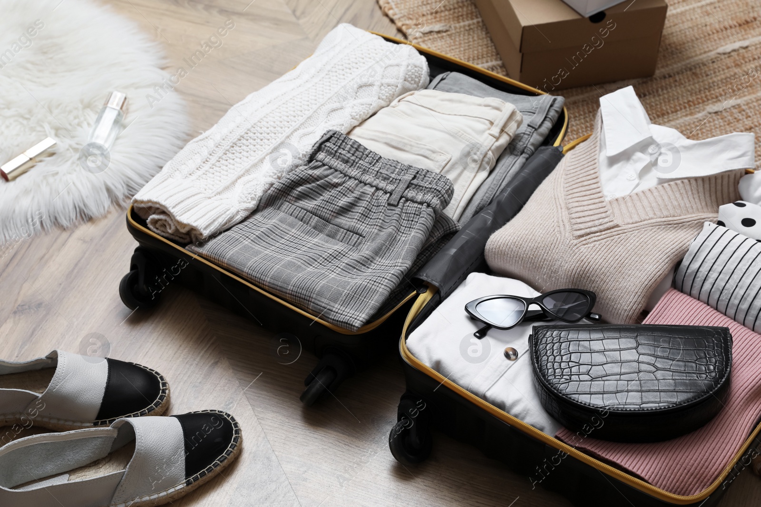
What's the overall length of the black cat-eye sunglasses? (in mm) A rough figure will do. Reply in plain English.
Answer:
Lengthwise, the black cat-eye sunglasses comes in at around 140 millimetres.
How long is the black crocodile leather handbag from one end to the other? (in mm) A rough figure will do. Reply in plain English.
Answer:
From one end to the other, the black crocodile leather handbag is roughly 194 millimetres.
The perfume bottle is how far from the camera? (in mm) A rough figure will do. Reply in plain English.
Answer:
The perfume bottle appears at a camera distance of 1425 millimetres.
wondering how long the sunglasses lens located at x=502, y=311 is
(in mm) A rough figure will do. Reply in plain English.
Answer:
Measured along its longest side, the sunglasses lens located at x=502, y=311 is about 54 millimetres.
